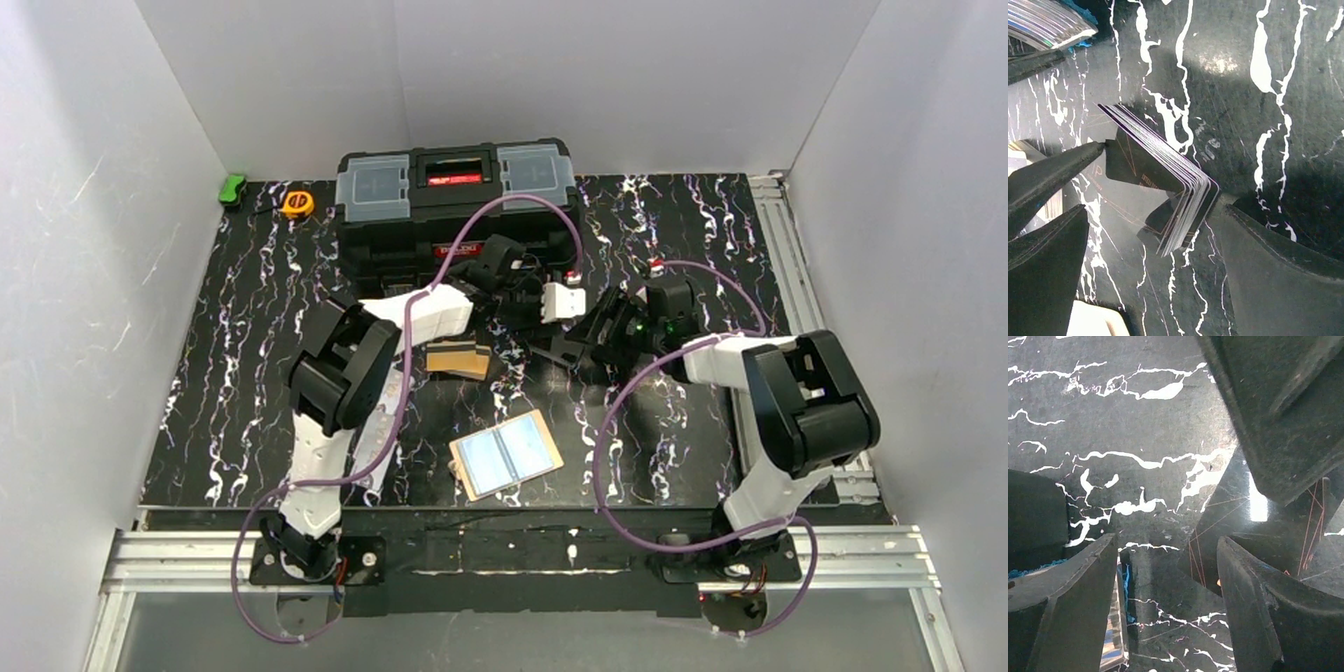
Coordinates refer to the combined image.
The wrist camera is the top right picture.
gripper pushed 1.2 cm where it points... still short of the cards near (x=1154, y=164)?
yes

